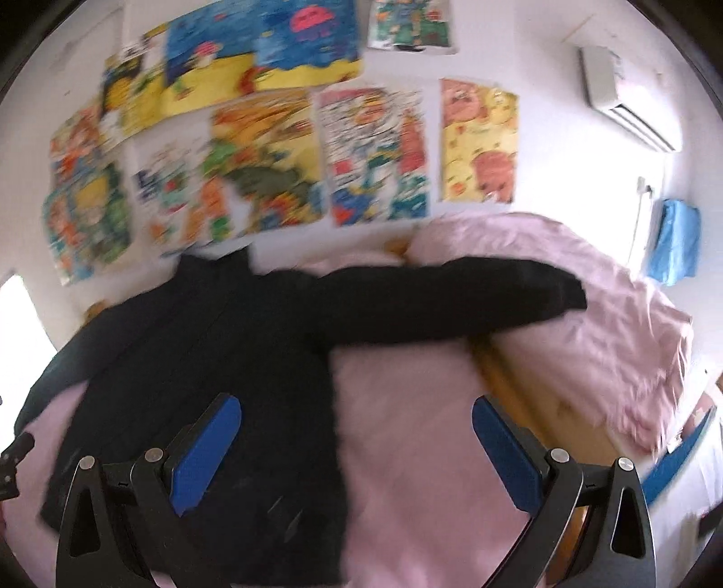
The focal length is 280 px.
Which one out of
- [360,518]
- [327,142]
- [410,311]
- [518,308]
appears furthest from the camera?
[327,142]

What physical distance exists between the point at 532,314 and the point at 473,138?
60.8cm

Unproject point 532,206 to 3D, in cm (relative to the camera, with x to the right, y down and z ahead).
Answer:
(59.4, -36.5, 76.5)

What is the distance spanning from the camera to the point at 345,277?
1.728ft

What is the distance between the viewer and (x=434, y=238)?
580 mm

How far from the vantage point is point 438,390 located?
0.352m

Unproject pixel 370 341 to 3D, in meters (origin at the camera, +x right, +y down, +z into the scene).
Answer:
(0.019, 0.043, 0.432)

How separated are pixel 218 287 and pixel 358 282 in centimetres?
34.5

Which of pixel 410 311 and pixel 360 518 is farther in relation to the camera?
pixel 410 311

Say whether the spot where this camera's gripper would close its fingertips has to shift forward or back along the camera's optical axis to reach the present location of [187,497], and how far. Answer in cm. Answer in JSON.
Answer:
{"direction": "back", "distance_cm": 7.1}

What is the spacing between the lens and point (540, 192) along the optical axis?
73.9cm

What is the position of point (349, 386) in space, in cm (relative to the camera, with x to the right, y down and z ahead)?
(-1.3, 10.6, 39.6)

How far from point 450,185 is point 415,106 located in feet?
0.810

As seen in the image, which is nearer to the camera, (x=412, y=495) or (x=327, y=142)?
(x=412, y=495)

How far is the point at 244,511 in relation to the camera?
0.212 meters

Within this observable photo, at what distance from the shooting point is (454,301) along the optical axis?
38.4 centimetres

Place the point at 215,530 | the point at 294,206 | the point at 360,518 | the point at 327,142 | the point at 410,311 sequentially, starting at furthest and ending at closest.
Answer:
the point at 294,206 > the point at 327,142 > the point at 410,311 > the point at 360,518 > the point at 215,530

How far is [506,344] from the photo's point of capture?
33.5 centimetres

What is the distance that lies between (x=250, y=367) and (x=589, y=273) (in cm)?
61.2

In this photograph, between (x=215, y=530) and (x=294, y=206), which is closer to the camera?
(x=215, y=530)

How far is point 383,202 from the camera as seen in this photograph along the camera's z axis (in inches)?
27.85

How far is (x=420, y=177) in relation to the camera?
0.682m

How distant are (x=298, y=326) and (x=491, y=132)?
2.493ft

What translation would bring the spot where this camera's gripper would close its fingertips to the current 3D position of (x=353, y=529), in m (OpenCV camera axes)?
(-0.006, 0.185, 0.093)

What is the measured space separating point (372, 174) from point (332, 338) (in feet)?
1.502

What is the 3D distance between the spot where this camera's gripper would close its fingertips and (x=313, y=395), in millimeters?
254

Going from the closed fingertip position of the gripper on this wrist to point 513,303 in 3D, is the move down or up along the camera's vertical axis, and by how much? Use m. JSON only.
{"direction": "up", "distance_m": 0.050}
